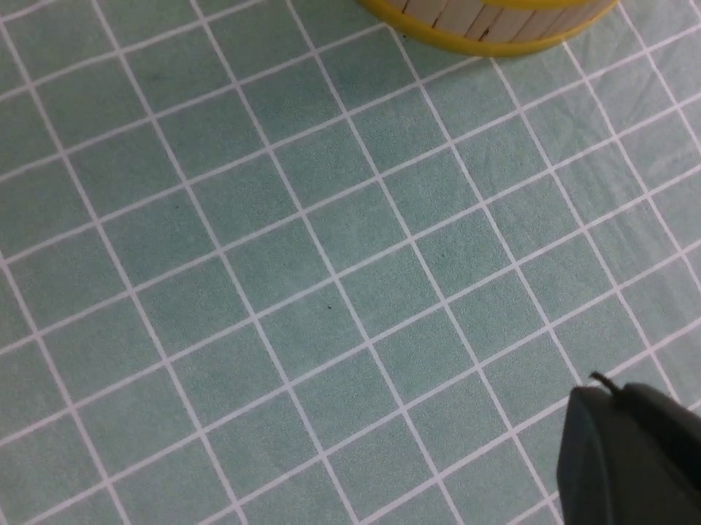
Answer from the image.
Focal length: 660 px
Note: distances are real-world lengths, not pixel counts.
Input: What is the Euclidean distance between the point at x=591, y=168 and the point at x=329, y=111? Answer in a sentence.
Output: The vector from the point at x=591, y=168 to the point at x=329, y=111 has a length of 0.166 m.
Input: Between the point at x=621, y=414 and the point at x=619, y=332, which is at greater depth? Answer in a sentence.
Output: Between the point at x=619, y=332 and the point at x=621, y=414, the one that lies farther from the camera is the point at x=619, y=332.
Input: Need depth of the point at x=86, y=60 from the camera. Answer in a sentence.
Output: The camera is separated from the point at x=86, y=60 by 0.355 m.
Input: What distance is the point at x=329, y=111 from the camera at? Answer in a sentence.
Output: The distance from the camera to the point at x=329, y=111 is 0.379 m.
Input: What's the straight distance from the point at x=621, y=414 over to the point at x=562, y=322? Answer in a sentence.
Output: A straight line from the point at x=621, y=414 to the point at x=562, y=322 would be 0.293 m long.
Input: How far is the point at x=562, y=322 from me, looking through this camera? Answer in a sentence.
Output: Relative to the camera, the point at x=562, y=322 sits at a depth of 0.384 m.
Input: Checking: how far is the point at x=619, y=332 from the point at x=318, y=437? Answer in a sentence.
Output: The distance of the point at x=619, y=332 from the point at x=318, y=437 is about 0.188 m.
